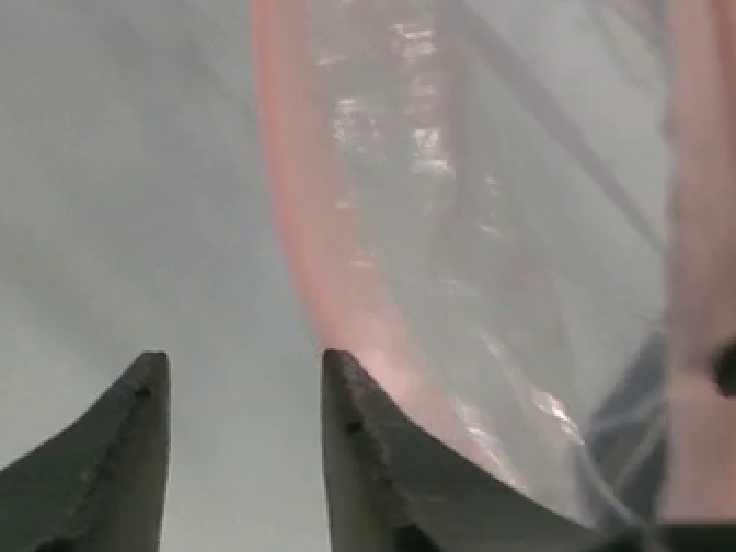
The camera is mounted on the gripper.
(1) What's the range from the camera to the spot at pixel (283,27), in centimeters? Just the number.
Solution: 42.3
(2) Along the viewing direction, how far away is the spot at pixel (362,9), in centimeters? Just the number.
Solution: 45.0
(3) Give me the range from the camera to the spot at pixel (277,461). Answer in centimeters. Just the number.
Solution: 39.7
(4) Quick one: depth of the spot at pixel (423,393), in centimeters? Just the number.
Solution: 45.5
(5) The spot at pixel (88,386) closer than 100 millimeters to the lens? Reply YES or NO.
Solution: NO
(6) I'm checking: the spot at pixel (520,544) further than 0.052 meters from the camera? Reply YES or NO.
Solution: YES
